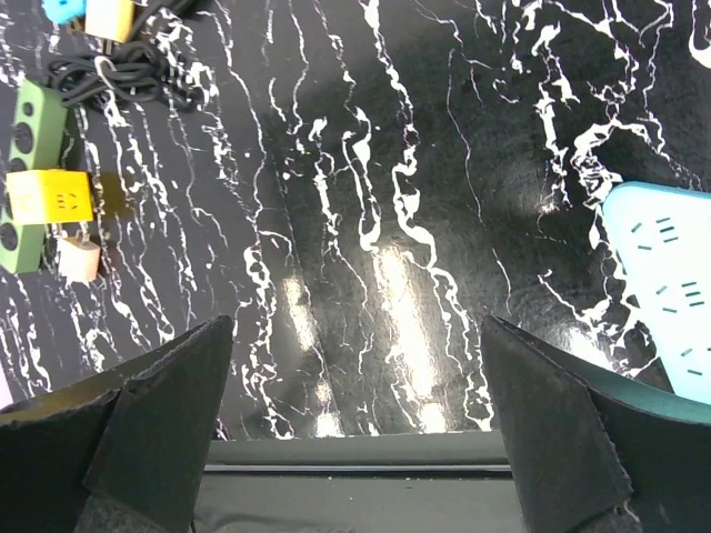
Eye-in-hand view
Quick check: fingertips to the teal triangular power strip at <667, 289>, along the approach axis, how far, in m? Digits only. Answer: 0.08
